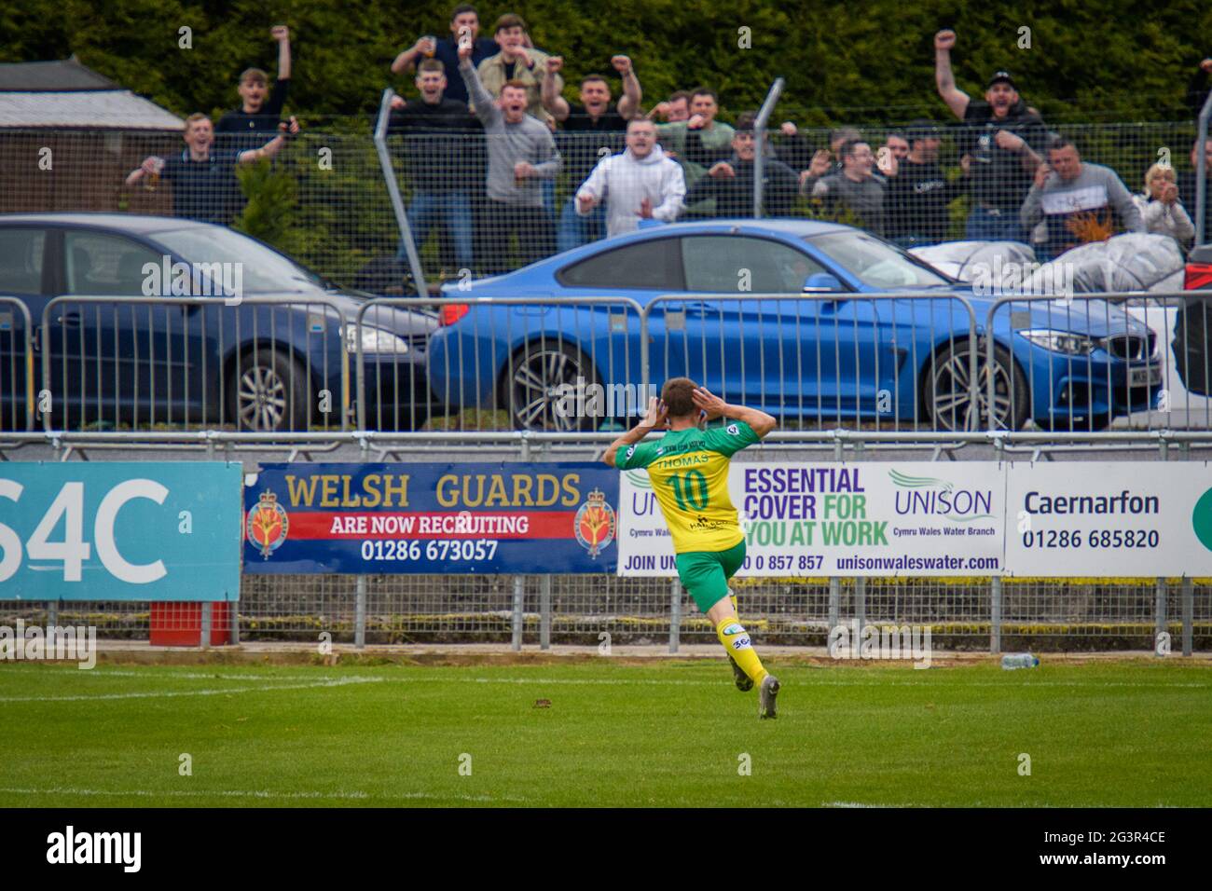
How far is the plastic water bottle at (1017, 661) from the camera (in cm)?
1318.0
